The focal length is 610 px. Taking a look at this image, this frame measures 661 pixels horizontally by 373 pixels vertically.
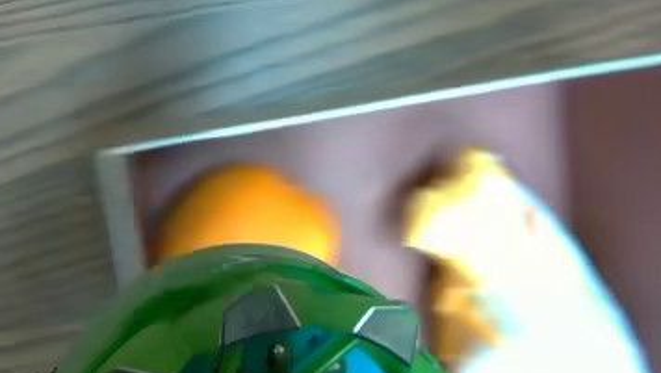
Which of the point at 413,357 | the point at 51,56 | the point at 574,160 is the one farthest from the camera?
the point at 574,160

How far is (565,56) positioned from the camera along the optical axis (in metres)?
0.283

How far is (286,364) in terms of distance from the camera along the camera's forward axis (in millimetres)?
69

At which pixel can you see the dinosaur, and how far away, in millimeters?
(244,212), 203 millimeters

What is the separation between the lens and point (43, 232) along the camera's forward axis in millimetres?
242

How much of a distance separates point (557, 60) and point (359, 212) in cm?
11.2

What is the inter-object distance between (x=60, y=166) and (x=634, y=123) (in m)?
0.225

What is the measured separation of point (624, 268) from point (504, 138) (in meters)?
0.072

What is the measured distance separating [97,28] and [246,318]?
0.204 metres

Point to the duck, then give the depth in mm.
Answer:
(531, 312), 232 mm

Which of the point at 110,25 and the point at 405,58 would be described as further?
the point at 405,58

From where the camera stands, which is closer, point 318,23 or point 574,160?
point 318,23

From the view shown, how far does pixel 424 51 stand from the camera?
26.8cm

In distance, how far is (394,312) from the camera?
0.076 metres

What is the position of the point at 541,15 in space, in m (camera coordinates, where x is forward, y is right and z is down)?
(0.278, 0.091, -0.075)

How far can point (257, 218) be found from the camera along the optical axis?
20.3 cm

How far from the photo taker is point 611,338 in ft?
0.768

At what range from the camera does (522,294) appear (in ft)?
0.784

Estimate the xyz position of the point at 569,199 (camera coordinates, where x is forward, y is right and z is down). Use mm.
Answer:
(291, 108, 6)
